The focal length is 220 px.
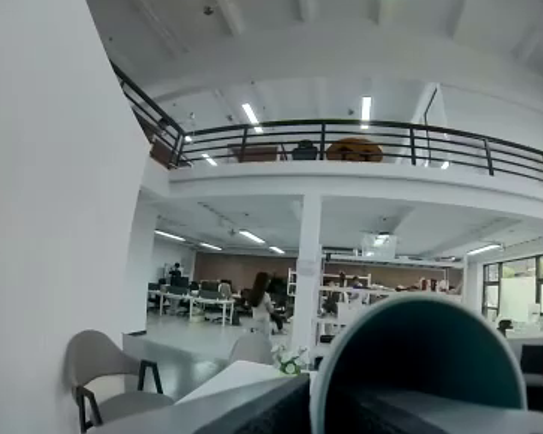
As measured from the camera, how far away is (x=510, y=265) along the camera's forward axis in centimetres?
391.8

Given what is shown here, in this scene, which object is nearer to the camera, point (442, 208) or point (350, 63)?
point (442, 208)

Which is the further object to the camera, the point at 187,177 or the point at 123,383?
the point at 187,177

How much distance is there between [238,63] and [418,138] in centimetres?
381.1

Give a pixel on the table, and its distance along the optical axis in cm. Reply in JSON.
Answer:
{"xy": [223, 380], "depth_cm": 80.6}

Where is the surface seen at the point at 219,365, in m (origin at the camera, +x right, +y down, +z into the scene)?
(-0.865, 2.172, 2.920)

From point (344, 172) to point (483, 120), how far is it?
319.3 centimetres

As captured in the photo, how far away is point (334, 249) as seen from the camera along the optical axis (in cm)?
648.7

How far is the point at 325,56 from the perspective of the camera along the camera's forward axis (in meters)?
3.907

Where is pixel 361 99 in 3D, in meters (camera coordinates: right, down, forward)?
(2.183, -3.130, 5.391)

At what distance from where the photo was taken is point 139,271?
457.1cm

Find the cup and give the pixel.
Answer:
(430, 358)

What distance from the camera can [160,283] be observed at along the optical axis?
645.6 cm

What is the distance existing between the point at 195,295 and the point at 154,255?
1789mm

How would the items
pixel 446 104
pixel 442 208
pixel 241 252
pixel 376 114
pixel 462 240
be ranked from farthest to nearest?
pixel 241 252, pixel 376 114, pixel 462 240, pixel 446 104, pixel 442 208

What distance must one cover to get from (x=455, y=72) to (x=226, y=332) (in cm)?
720.9

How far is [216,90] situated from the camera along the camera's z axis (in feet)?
20.406

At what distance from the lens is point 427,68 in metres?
3.240

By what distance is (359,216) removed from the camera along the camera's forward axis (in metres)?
4.160
